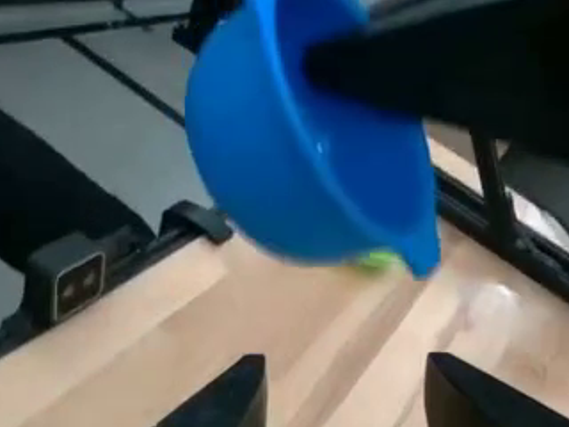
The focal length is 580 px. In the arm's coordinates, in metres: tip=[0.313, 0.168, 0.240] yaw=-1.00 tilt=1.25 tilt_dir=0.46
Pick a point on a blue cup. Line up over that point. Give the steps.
Blue cup: pixel (313, 164)
Spot straight below the gripper: below the image
Offset right in the image ≈ -0.014 m
Offset up in the image ≈ 0.024 m
Image right, in the arm's axes = (cos(yaw), sin(yaw)) = (cos(-1.00), sin(-1.00)) = (0.540, -0.841)
Image up, in the arm's axes = (-sin(yaw), cos(yaw)) = (0.841, 0.540)
Move = offset right × image right + offset up × image up = -0.014 × (0.540, -0.841) + 0.024 × (0.841, 0.540) = (0.013, 0.025) m
Target = tip + move = (0.313, 0.168) + (0.013, 0.025) = (0.326, 0.193) m
Length of the move = √(0.013² + 0.025²) = 0.028 m
Lined up before the move (within 0.02 m)? 0.028 ≥ 0.02, so no
